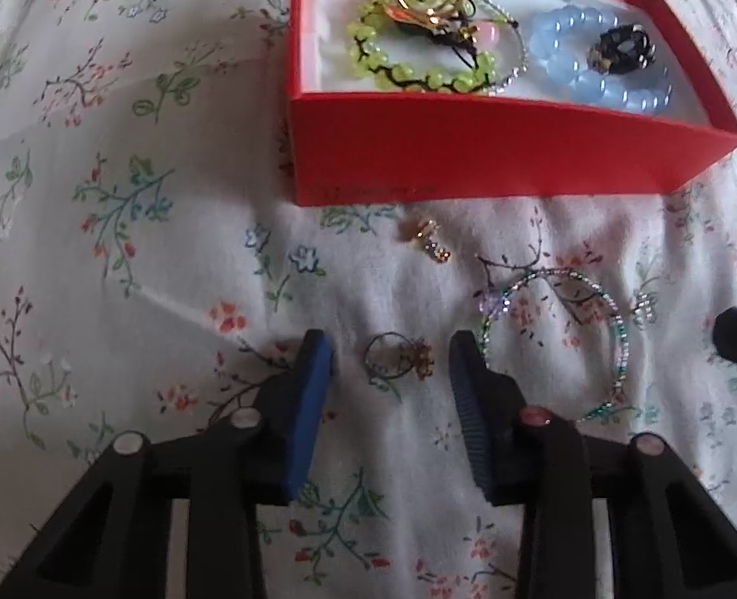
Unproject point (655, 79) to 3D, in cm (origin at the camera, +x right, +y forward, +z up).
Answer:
(12.5, 11.9, 9.1)

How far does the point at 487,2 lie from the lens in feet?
0.381

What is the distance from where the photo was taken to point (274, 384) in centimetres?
9.6

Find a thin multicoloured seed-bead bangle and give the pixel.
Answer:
(559, 341)

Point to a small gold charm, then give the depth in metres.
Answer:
(426,240), 0.136 metres

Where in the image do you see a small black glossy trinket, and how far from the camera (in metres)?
(624, 48), 0.115 metres

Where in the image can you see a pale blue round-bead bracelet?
(562, 70)

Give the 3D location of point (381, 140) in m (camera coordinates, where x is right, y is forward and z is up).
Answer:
(0.003, 0.097, 0.041)

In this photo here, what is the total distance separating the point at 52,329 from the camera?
0.113 m

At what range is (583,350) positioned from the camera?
135 mm

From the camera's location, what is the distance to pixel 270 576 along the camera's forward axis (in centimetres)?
10.4

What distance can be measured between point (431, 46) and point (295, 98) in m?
0.057

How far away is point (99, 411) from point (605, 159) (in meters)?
0.195

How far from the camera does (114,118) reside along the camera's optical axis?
0.124m

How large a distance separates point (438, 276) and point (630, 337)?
0.086 meters

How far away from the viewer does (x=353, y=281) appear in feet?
0.425

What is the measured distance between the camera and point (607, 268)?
5.51 inches

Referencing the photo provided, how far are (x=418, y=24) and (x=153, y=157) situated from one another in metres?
0.103

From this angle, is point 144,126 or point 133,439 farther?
point 144,126

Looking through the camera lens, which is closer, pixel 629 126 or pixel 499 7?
pixel 629 126

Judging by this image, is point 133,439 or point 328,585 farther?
point 328,585

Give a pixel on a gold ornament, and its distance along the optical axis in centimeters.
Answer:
[401,358], 12.9 centimeters
